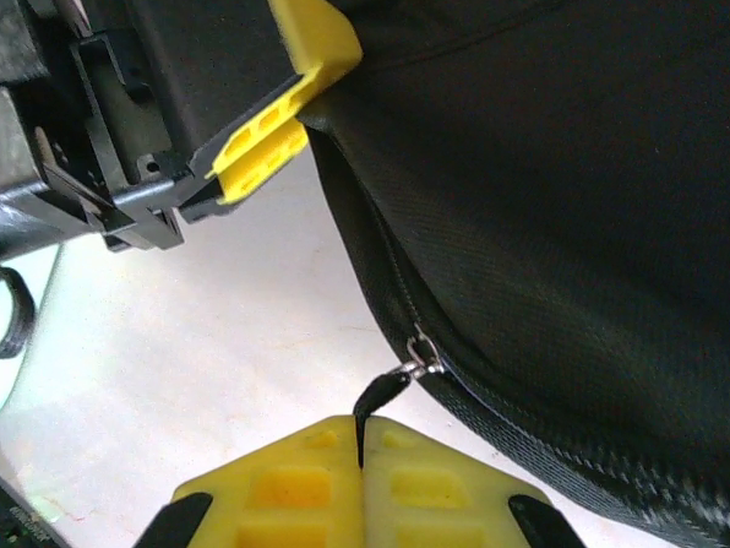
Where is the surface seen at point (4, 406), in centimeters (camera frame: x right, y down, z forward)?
(-29.4, 10.8, 38.3)

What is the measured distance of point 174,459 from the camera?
1.009 ft

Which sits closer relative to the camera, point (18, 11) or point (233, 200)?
point (18, 11)

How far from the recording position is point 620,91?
0.614 ft

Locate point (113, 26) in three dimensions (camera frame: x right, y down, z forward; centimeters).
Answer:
(-6.2, -6.1, 11.5)

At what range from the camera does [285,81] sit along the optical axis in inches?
4.70

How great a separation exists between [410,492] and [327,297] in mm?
191

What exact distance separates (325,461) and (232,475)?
0.045 ft

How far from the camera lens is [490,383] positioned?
127 millimetres

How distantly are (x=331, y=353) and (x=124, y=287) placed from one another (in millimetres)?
164

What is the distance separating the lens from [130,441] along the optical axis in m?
0.32

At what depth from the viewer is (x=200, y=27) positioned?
4.56 inches

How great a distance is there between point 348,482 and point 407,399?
0.590ft

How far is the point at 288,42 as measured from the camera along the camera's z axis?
12.0cm

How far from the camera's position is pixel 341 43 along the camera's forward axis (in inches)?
5.37

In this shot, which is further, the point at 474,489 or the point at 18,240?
the point at 18,240

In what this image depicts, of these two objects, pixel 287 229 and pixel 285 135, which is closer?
pixel 285 135
